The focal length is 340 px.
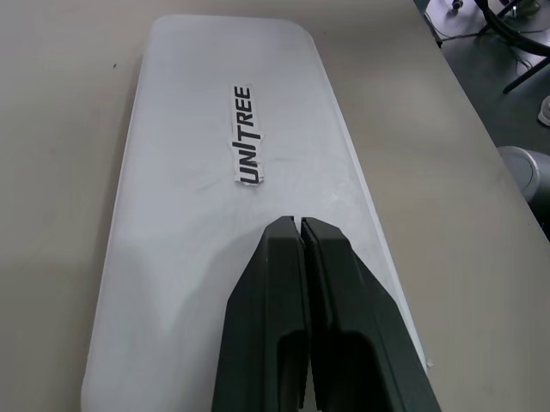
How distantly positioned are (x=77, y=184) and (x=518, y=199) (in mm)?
203

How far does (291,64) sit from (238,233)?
0.092 meters

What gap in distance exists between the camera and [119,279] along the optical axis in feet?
0.290

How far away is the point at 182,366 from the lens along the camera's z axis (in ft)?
0.261

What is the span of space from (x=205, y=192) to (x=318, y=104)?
6.3 centimetres

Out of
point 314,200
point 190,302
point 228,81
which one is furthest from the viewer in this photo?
point 228,81

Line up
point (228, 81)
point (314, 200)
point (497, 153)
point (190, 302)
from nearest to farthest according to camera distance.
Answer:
point (190, 302)
point (314, 200)
point (228, 81)
point (497, 153)

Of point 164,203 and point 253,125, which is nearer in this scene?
point 164,203

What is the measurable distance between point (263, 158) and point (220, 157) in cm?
1.5

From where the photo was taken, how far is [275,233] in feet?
0.280

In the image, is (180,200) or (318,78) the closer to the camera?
(180,200)

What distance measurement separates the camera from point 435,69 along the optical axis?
0.744 ft

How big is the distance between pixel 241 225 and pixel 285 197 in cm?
1.8

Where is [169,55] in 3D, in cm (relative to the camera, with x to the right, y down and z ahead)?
(-4.5, -6.7, 14.8)

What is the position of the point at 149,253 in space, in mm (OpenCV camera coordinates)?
(-34, 13, 94)

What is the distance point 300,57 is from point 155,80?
0.219ft

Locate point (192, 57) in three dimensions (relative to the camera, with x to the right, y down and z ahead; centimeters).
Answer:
(-3.5, -6.6, 14.8)

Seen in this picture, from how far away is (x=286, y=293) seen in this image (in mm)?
65

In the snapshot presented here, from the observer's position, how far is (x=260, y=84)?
0.142 meters

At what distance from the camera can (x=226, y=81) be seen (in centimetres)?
14.0

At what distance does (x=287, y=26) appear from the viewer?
0.175 metres

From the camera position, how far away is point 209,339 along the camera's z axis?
84 mm
